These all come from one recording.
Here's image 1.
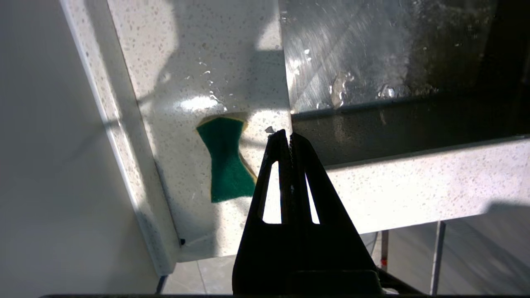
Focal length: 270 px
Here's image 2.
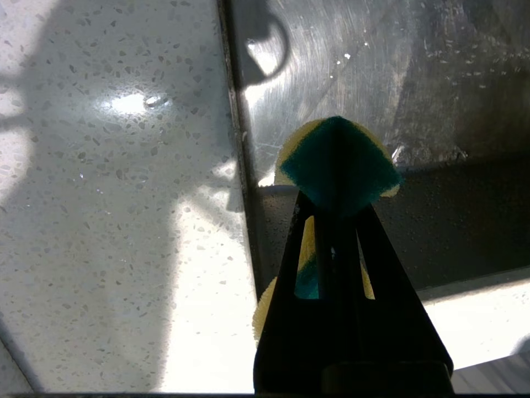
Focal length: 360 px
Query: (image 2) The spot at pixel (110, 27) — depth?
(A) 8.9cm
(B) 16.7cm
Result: B
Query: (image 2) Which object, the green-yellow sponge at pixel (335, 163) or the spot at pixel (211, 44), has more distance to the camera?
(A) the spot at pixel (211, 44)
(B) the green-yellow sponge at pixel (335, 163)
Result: A
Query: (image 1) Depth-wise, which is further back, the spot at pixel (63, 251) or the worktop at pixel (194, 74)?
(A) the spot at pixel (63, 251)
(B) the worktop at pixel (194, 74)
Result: B
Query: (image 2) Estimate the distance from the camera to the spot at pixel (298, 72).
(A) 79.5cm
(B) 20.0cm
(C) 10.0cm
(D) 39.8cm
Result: D
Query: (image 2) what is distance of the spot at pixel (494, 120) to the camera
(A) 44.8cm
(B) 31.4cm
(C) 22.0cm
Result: A
